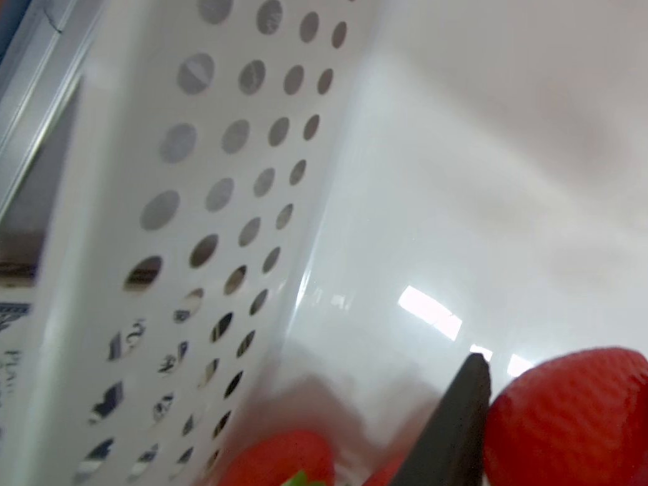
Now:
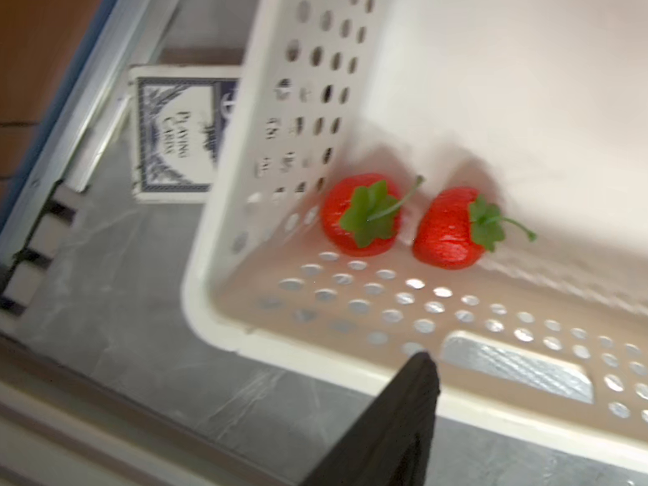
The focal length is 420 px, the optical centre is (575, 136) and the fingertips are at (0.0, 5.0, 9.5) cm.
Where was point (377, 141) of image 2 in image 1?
[305, 369]
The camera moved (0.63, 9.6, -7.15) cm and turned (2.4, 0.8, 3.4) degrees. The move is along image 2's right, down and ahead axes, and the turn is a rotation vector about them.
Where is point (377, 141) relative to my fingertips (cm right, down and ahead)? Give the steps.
Same point in image 1: (305, 369)
Lens distortion: small
Corrected for the turn = (305, 369) rotated by (-2.4, -0.8, -3.4) degrees = (305, 411)
Parallax in y = 411 - 141 = 270 px
Pixels from centre = 411 - 136 = 275 px
Depth = (focal length * move down - pixels from centre * move ahead) / parallax = (420 * 9.6 - 275 * (-7.15)) / 270 = (4032 - (-1966.25)) / 270 = 5998.25 / 270 = 22.2 cm
Right of the camera = (x - centre x) * depth / focal length = (377 - 575) * 22.2 / 420 = -10.5 cm
Down from the camera = (y - centre y) * depth / focal length = (141 - 136) * 22.2 / 420 = 0.3 cm
From the fingertips = (right, down, depth) - fingertips = (-10.5, 0.3, 22.2) - (0.0, 5.0, 9.5) = (-10.5, -4.7, 12.7) cm
Between the fingers? no
